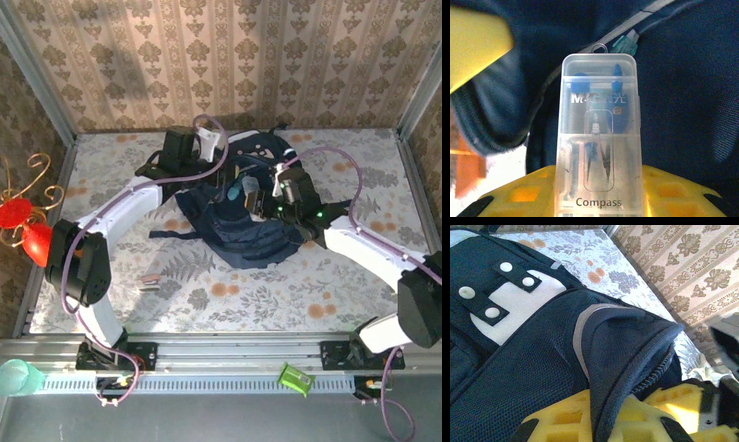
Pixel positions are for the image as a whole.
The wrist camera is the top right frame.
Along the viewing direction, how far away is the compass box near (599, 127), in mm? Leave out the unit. 78
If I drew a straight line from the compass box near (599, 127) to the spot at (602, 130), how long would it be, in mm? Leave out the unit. 2
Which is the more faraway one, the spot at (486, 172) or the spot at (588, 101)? spot at (486, 172)
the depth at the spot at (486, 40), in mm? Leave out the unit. 76
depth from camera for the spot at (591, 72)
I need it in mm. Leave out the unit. 85
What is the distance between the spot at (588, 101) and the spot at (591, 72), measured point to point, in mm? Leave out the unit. 15
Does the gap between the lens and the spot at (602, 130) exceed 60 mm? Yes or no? yes
